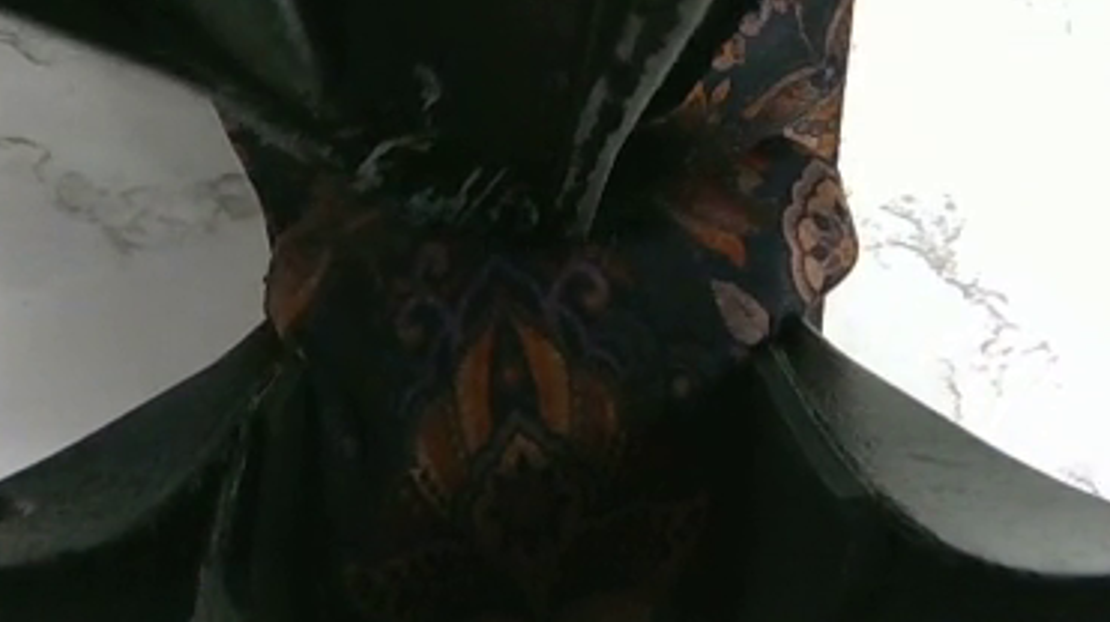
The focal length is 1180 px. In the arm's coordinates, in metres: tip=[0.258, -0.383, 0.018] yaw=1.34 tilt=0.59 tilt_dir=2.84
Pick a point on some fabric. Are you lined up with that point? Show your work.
Fabric: at (525, 462)
Spot straight below the gripper: (534, 285)
Gap right in the picture ≈ -0.003 m
Gap up in the picture ≈ 0.003 m
Picture right, in the arm's axes = (cos(yaw), sin(yaw)) = (cos(1.34), sin(1.34)) = (0.229, 0.973)
Picture up, in the arm's axes = (-sin(yaw), cos(yaw)) = (-0.973, 0.229)
Move = gap right · picture right + gap up · picture up = -0.003 · (0.229, 0.973) + 0.003 · (-0.973, 0.229) = (-0.004, -0.002) m
Target = tip + move = (0.258, -0.383) + (-0.004, -0.002) = (0.254, -0.385) m
Length of the move = √((-0.004)² + (-0.002)²) = 0.004 m
Lined up (within 0.02 m)? 0.004 < 0.02, so yes
